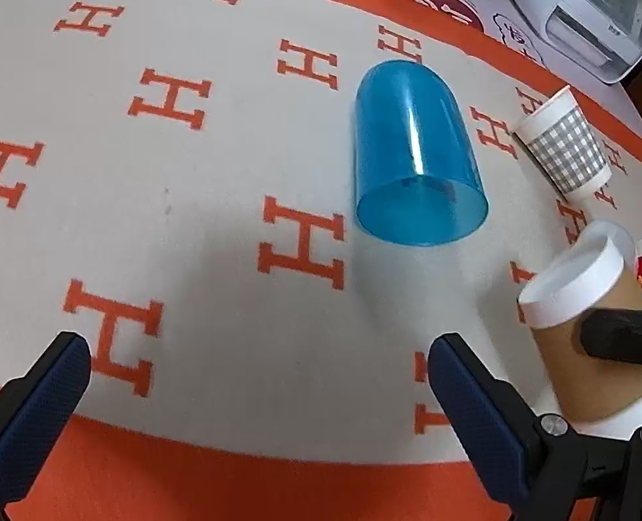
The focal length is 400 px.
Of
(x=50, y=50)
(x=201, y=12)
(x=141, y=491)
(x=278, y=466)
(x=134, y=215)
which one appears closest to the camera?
(x=141, y=491)

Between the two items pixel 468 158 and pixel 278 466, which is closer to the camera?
pixel 278 466

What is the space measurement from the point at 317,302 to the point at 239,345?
1.76 inches

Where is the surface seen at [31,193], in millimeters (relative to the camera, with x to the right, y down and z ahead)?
(-147, -32, 165)

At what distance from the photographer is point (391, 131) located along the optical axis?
0.196 m

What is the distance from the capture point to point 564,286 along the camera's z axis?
5.70 inches

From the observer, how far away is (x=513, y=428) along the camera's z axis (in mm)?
77

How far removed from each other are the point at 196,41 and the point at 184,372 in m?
0.224

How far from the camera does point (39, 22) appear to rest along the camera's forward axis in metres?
0.209

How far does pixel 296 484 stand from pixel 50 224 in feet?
0.555

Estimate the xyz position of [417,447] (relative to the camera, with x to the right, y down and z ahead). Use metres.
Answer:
(0.052, 0.095, 0.187)

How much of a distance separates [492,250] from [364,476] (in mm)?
167

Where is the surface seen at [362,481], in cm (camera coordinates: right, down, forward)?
(2.3, 10.4, 17.1)

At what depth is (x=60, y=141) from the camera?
0.182m

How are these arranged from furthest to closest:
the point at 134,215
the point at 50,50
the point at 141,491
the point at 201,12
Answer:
the point at 201,12 → the point at 50,50 → the point at 134,215 → the point at 141,491

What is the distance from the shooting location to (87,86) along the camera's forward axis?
202 mm

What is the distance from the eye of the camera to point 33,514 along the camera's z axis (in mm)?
112

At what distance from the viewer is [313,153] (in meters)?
0.238

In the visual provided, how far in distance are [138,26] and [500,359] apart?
0.335 meters

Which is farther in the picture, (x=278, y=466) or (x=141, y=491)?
(x=278, y=466)

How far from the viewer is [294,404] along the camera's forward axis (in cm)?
17.5

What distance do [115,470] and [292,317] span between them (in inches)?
4.24
